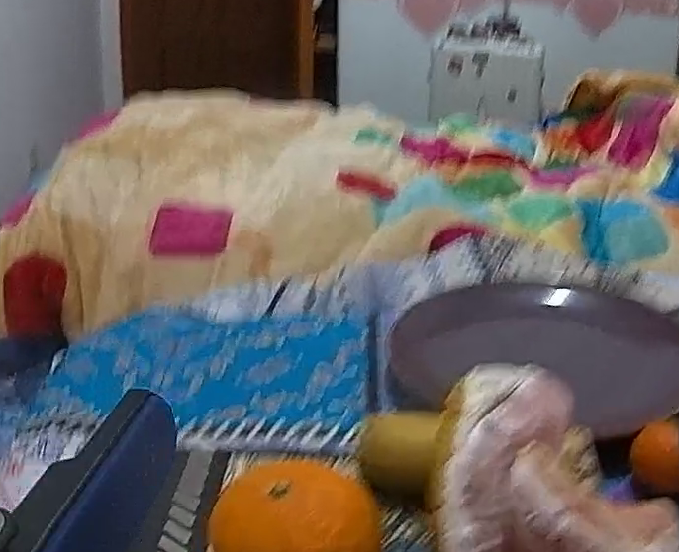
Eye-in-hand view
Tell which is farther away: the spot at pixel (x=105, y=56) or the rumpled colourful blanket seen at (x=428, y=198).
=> It would be the spot at pixel (x=105, y=56).
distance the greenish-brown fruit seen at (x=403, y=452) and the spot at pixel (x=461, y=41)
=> It's about 1.76 metres.
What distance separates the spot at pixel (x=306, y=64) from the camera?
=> Approximately 2.08 metres.
